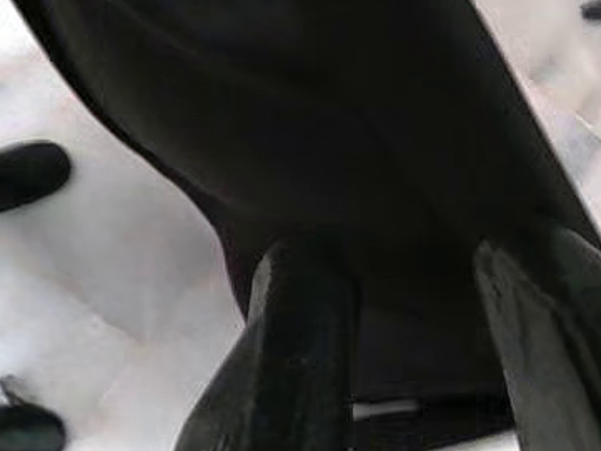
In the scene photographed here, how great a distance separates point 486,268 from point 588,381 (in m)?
0.027

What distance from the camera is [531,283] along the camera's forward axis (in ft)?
0.253

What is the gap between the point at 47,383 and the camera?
2.458 feet

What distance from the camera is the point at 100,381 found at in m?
0.760

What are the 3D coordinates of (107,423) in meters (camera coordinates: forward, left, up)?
(0.753, 0.215, -0.222)

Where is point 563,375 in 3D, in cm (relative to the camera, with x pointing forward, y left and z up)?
(6.8, -2.7, -1.6)

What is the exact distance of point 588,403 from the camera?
63 millimetres

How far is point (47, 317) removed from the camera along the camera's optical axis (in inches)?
30.09

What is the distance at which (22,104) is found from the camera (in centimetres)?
81.2

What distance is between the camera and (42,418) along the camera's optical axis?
2.375ft

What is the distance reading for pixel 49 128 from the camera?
81.1 cm

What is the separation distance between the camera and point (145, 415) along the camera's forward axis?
763 millimetres

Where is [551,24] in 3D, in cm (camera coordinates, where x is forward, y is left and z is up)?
(96.3, -36.3, 29.0)
